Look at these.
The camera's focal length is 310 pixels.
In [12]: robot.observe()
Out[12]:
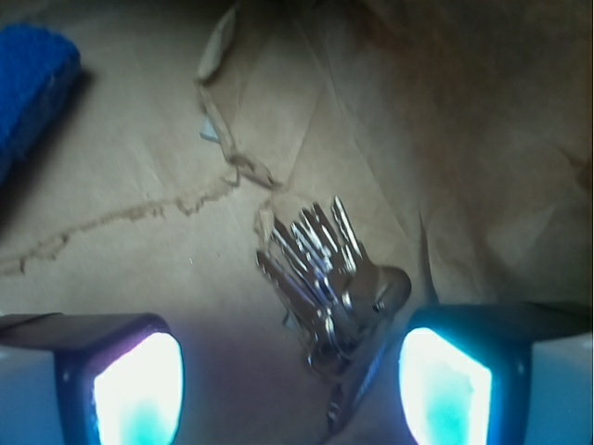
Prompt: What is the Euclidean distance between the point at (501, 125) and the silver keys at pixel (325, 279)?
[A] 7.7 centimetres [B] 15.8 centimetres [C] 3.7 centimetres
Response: [A]

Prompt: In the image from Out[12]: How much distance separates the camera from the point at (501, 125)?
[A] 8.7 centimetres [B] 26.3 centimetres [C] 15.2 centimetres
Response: [A]

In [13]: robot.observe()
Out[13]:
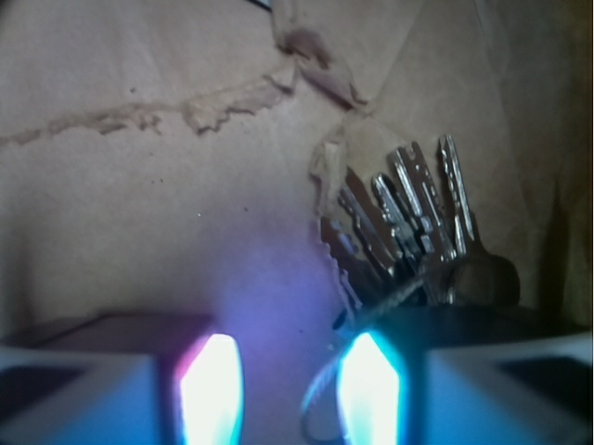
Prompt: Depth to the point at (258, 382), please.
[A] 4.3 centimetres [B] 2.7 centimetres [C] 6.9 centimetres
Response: [C]

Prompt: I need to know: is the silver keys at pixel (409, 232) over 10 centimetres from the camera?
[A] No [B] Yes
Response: [A]

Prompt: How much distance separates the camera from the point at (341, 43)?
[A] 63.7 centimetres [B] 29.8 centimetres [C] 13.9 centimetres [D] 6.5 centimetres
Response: [D]

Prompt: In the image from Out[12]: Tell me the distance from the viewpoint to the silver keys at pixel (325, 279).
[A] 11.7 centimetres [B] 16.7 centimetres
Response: [A]

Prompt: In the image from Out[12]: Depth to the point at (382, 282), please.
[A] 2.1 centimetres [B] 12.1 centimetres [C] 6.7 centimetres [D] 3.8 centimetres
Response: [B]

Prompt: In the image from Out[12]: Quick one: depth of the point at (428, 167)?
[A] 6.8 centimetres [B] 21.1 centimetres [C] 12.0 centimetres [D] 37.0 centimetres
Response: [C]

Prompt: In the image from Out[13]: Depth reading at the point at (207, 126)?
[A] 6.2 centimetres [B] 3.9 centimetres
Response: [A]

